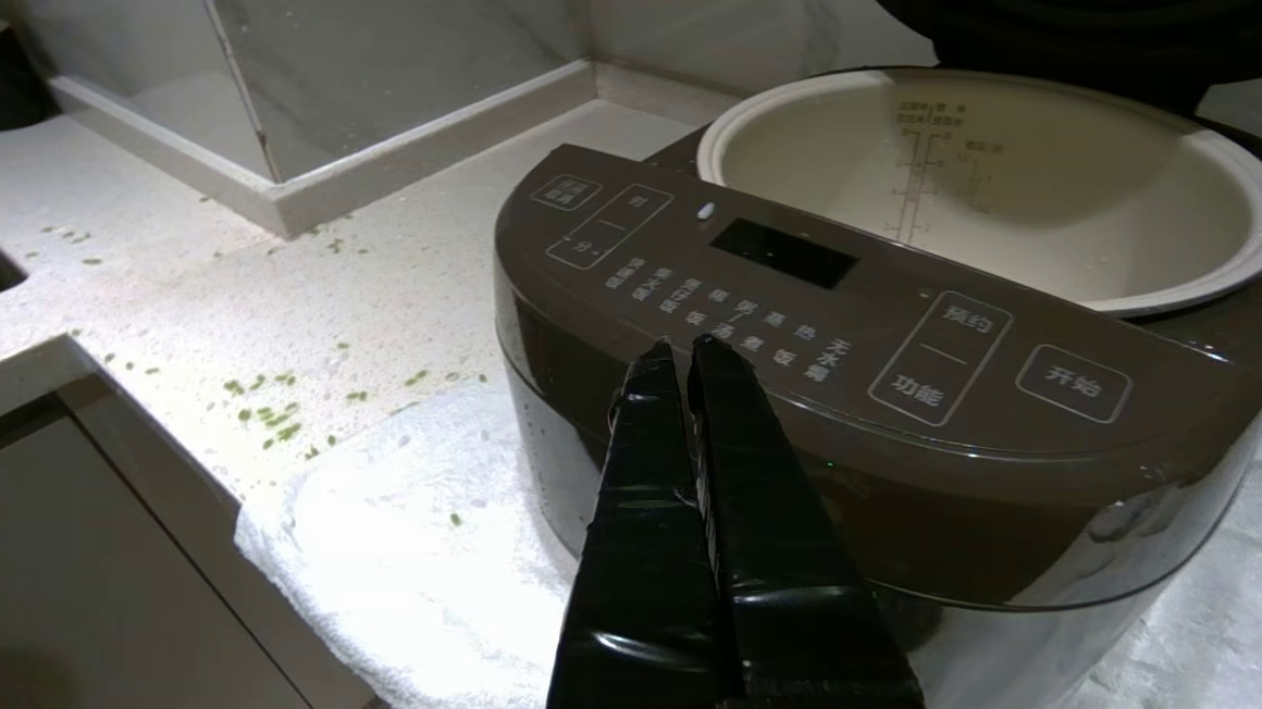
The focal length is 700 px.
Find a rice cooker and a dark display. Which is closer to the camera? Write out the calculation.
Rice cooker: pixel (874, 435), depth ≈ 15.9 cm
Dark display: pixel (781, 252), depth ≈ 20.5 cm
Comparison: 15.9 < 20.5
Closer to the camera: rice cooker
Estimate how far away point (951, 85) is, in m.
0.381
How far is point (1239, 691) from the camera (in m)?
0.293
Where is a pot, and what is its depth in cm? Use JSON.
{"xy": [1027, 185], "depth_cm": 39.1}
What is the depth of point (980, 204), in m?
0.409
